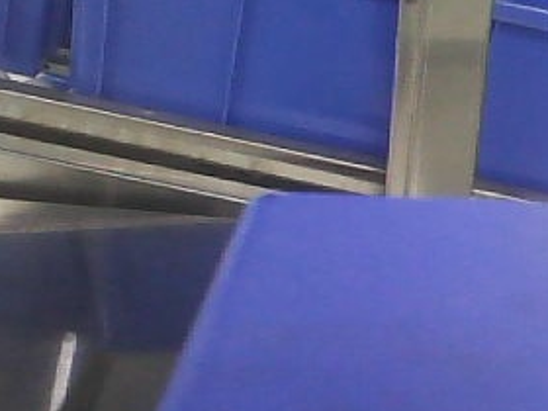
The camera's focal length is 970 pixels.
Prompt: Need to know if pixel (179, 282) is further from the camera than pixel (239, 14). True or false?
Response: false

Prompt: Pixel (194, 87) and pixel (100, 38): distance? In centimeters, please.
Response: 7.6 cm

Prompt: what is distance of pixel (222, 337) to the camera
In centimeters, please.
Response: 9.0 cm

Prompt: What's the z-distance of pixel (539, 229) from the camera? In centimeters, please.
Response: 10.8 cm

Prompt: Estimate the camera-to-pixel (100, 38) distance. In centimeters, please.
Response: 74.3 cm

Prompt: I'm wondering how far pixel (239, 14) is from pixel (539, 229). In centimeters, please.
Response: 63.1 cm

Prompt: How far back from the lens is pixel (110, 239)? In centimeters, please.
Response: 67.0 cm

